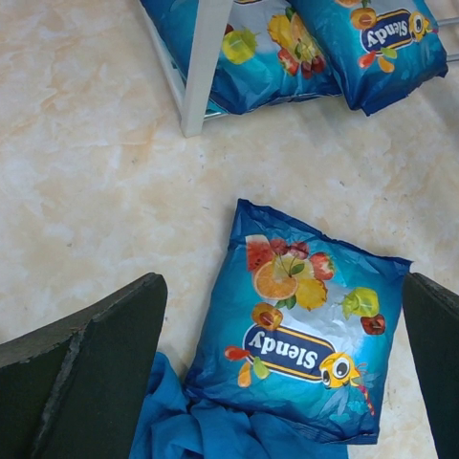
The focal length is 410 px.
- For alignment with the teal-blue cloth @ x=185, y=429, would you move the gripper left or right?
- Left.
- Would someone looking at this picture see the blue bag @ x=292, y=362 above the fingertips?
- No.
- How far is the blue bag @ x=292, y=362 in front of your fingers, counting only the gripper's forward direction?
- I'd say 61 mm.
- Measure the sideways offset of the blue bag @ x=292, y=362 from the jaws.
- Approximately 8 mm to the right.
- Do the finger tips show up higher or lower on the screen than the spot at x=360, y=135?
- In the image, the finger tips appear lower than the spot at x=360, y=135.
